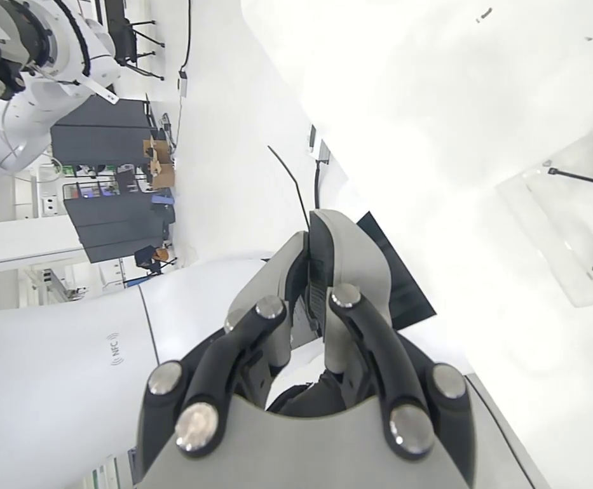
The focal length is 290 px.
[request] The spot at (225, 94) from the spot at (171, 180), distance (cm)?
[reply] 268.8
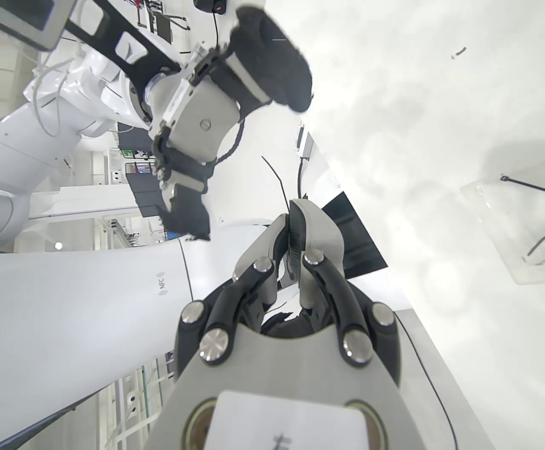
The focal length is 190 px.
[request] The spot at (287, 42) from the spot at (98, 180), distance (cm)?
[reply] 667.3
